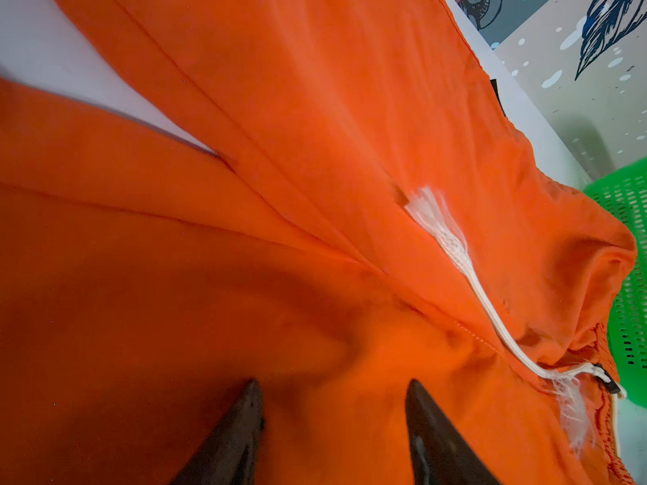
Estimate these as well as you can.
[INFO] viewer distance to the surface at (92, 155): 8.8 cm
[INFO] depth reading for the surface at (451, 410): 14.6 cm
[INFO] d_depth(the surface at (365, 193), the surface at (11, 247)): 5.7 cm
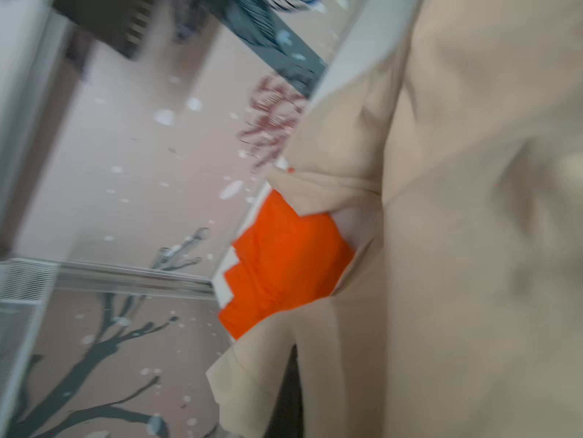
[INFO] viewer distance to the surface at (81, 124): 44.5 cm
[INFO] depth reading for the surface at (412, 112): 24.0 cm
